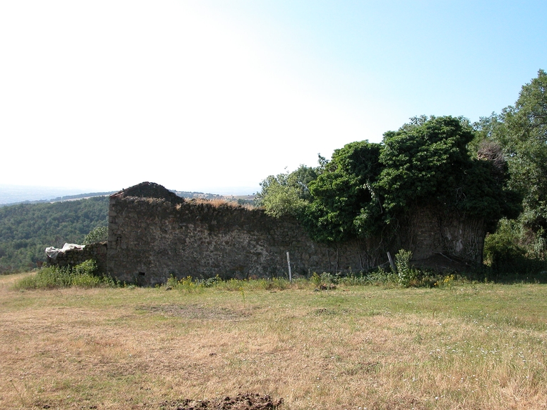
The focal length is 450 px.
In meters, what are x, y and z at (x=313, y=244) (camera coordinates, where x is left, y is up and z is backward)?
(-1.39, -1.38, -15.55)

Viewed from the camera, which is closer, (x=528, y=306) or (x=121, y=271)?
(x=528, y=306)

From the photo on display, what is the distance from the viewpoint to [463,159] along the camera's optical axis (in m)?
14.4

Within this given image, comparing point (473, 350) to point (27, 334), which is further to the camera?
point (27, 334)

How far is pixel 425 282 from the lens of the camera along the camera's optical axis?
12715 millimetres

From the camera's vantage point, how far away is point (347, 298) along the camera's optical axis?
10881mm

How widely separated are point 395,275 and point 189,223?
7234 mm

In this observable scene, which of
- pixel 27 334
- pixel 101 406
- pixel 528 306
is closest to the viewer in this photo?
pixel 101 406

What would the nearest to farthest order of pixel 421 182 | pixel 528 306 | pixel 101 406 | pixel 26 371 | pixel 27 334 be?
pixel 101 406, pixel 26 371, pixel 27 334, pixel 528 306, pixel 421 182

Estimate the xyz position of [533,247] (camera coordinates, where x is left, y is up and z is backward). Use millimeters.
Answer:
(-10721, -1754, -18397)

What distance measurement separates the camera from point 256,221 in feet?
51.5

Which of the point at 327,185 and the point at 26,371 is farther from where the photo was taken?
the point at 327,185

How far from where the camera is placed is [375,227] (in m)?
14.7

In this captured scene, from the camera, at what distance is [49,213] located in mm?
50052

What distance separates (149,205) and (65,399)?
460 inches

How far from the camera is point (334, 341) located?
6.96 m

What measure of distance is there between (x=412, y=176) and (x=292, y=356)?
9257 mm

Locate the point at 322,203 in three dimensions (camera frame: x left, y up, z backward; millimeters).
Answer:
(-1722, 36, -15592)

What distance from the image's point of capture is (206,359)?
618cm

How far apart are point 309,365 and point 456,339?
2.51 meters

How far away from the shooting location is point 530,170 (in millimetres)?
17289

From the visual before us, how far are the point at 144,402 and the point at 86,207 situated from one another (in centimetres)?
5028

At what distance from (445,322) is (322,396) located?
4089 mm
